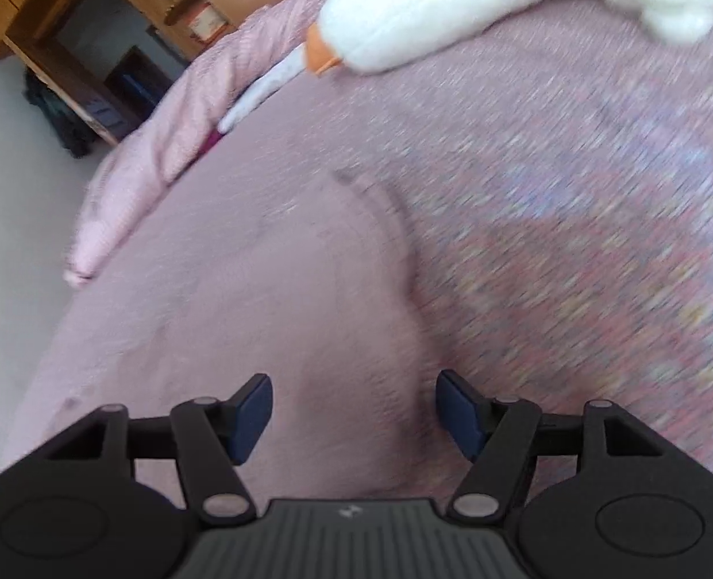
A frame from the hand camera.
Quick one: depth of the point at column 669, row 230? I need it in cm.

I'd estimate 12 centimeters.

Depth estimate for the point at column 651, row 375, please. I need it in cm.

10 centimeters or so.

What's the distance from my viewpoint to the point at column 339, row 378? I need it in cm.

Approximately 17 centimeters.

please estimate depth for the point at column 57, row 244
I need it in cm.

It's 222 centimeters away.

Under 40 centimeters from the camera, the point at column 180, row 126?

no

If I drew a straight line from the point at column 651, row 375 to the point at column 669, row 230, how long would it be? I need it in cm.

Approximately 6 centimeters.

